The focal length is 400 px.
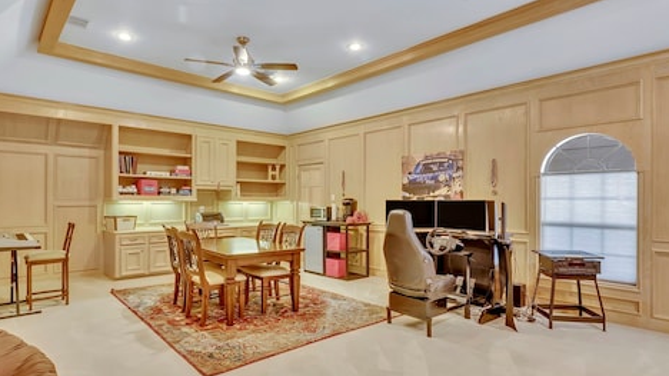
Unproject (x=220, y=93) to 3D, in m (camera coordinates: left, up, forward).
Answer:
(1.87, 1.53, 6.46)

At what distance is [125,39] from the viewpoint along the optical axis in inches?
176

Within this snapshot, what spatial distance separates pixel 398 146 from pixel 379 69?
1.32 meters

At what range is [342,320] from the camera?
13.1 ft

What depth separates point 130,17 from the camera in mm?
3960

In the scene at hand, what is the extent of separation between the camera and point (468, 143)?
17.8ft

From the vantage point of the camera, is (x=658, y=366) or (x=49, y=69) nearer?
(x=658, y=366)

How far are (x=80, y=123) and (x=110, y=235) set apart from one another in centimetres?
176

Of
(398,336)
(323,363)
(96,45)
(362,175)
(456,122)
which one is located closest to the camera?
(323,363)

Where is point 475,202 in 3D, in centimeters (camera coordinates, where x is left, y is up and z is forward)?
(-163, -18, 473)

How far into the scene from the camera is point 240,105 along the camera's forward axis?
6.94 metres

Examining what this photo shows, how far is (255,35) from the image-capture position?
440cm

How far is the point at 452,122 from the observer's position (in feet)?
18.4

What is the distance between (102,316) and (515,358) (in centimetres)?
397

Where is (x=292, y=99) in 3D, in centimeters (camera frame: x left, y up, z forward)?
(74, 151, 685)

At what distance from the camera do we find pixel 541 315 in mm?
4315

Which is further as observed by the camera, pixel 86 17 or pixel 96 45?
pixel 96 45

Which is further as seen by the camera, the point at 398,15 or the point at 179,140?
the point at 179,140

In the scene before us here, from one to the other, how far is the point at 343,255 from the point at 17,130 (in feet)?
16.8

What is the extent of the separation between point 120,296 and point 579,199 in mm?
5496

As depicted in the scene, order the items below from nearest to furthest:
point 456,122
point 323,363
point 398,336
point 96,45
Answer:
point 323,363, point 398,336, point 96,45, point 456,122

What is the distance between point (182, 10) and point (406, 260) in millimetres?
3222

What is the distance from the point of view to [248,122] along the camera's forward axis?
287 inches
